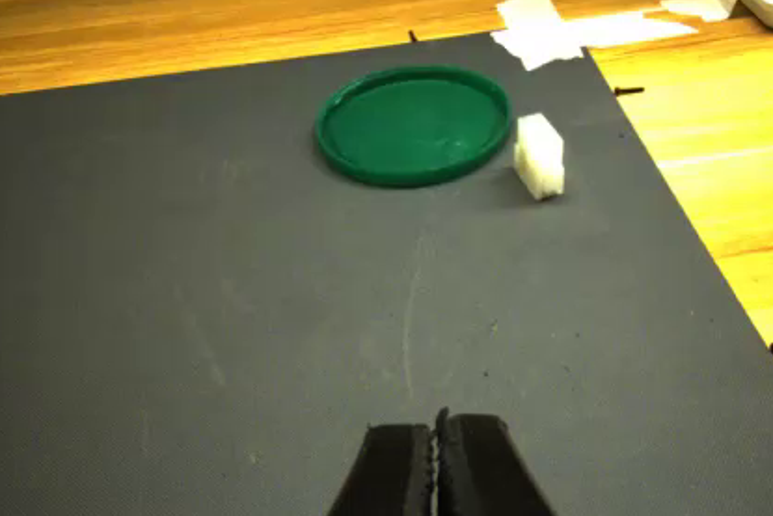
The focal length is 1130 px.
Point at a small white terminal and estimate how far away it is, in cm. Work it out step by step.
Position in the image: (537, 153)
Edge pixels: (535, 114), (541, 200)
Size in pixels = √((541 - 535)² + (200 - 114)²) = 86 px
True size ≈ 3.0 cm
Distance from the camera = focal length · true size / size in pixels = 1130 · 3.0 / 86 = 39.4 cm
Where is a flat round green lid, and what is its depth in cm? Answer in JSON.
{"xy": [416, 125], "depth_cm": 42.8}
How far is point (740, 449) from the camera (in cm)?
30.5
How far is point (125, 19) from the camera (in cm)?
51.4
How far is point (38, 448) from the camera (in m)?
0.322
